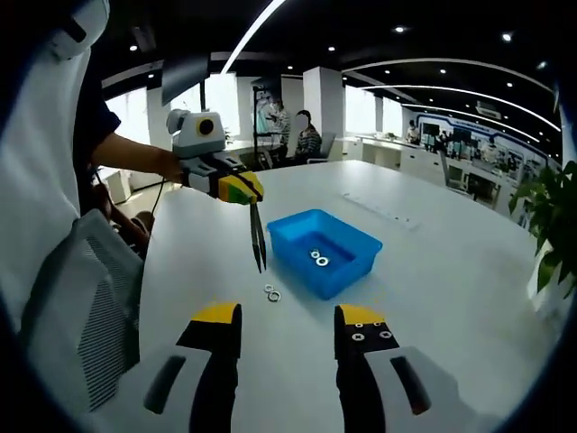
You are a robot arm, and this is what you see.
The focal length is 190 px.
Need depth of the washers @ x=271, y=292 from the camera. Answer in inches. 10.2 inches
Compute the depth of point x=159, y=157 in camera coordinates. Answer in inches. 9.7 inches
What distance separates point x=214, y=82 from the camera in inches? 129.4 inches
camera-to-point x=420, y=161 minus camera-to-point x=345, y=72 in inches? -67.4 inches
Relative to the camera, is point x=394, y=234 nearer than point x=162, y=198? yes
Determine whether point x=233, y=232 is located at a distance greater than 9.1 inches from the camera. yes
